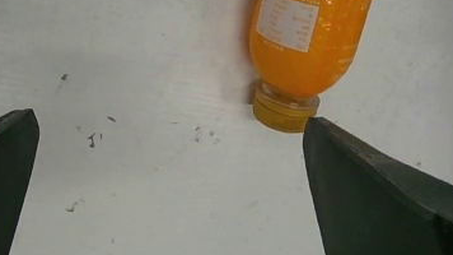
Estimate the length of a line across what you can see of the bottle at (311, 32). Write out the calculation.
Actual span ≈ 6.1 cm
Opposite edges: (253, 16), (357, 45)
Span in pixels = √((357 - 253)² + (45 - 16)²) = 108 px
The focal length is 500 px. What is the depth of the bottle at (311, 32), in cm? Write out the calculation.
Distance from the camera = focal length × actual span / span in pixels = 500 × 6.1 / 108 = 28.2 cm
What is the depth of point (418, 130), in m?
0.436
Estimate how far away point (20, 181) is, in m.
0.138
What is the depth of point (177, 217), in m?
0.332
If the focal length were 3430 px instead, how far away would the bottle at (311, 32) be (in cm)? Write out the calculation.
Distance from the camera = focal length × actual span / span in pixels = 3430 × 6.1 / 108 = 193.7 cm
